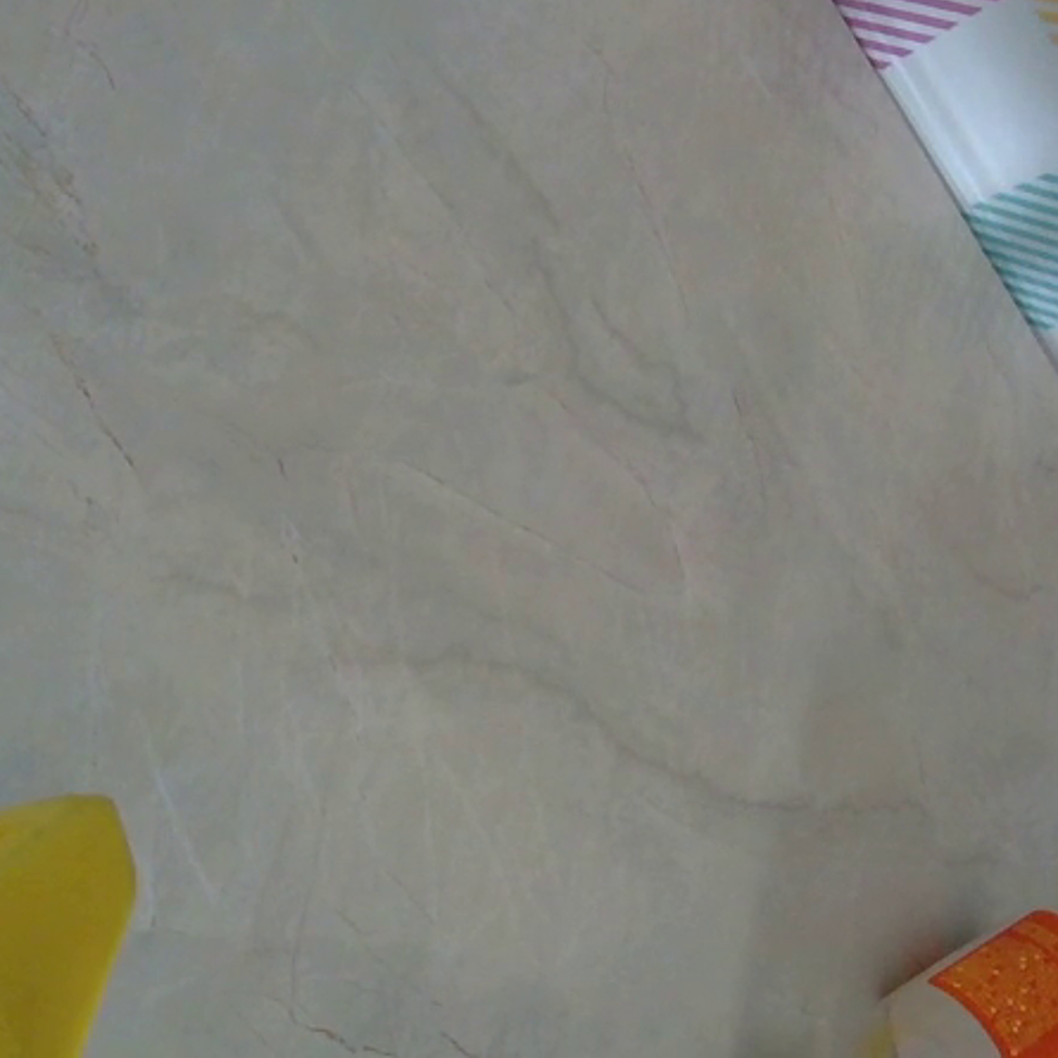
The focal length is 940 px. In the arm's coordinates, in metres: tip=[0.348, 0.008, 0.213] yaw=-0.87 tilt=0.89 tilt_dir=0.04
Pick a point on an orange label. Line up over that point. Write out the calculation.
Orange label: at (1021, 985)
Going straight down, the gripper lands at: (149, 748)
Error right in the picture: about 0.309 m
Error up in the picture: about -0.101 m
Picture right, in the arm's axes = (cos(yaw), sin(yaw)) = (cos(-0.87), sin(-0.87)) = (0.645, -0.764)
Picture up, in the arm's axes = (-sin(yaw), cos(yaw)) = (0.764, 0.645)
Move = error right * picture right + error up * picture up = 0.309 * (0.645, -0.764) + (-0.101) * (0.764, 0.645) = (0.122, -0.301) m
Goal = tip + move = (0.348, 0.008) + (0.122, -0.301) = (0.470, -0.293) m
Distance to move = sqrt(0.122^2 + (-0.301)^2) = 0.325 m
Lined up to begin with (within 0.02 m)? 0.325 >= 0.02, so no
